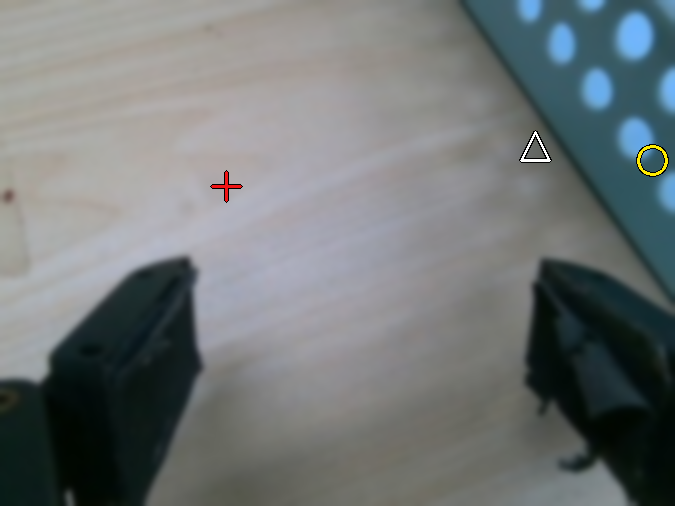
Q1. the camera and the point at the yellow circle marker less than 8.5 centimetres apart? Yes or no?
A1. No

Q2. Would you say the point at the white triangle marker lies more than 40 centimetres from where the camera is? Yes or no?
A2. No

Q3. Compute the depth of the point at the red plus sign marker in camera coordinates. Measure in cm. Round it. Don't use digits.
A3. Fourteen centimetres

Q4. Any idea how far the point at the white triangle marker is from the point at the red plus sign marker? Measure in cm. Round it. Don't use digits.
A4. Nine centimetres

